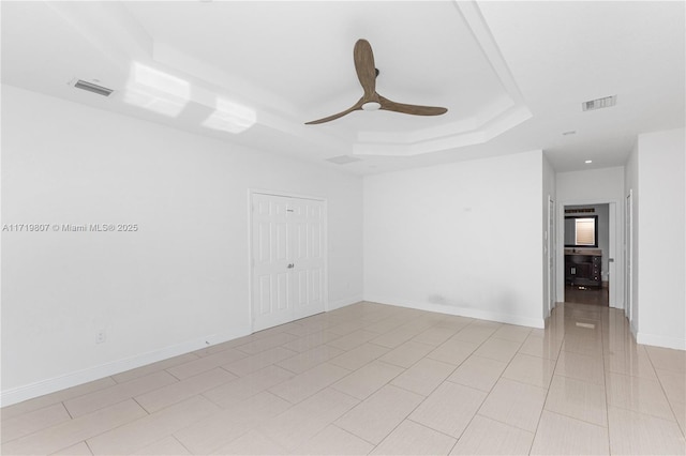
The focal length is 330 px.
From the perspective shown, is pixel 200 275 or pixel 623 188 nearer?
pixel 200 275

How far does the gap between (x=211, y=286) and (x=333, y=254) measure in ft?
8.34

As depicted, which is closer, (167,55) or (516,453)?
(516,453)

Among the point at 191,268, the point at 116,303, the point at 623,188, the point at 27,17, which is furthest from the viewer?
the point at 623,188

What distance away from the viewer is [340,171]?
6.43m

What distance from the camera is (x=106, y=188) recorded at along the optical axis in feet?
11.1

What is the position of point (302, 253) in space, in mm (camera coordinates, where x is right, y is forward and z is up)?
(-697, 5660, -437)

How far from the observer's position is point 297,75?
10.7 ft

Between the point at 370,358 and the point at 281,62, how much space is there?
3280mm

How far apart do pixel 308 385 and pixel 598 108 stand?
4.00 m

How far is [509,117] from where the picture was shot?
3949mm

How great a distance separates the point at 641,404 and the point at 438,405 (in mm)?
1698

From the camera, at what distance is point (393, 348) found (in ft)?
13.5

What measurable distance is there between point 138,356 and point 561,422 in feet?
13.3

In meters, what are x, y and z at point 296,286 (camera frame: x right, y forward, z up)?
(-0.79, 5.53, -0.99)

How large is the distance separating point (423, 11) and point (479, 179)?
3.70 m

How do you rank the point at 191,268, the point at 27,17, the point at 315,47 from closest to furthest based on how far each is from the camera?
the point at 27,17, the point at 315,47, the point at 191,268

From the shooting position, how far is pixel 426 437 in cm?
233

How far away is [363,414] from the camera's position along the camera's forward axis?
8.61ft

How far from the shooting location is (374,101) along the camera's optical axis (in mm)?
2902

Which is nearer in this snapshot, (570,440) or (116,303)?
(570,440)

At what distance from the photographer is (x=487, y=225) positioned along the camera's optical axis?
546 cm

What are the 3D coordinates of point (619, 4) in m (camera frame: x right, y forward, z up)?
(1.56, 1.85, 1.27)
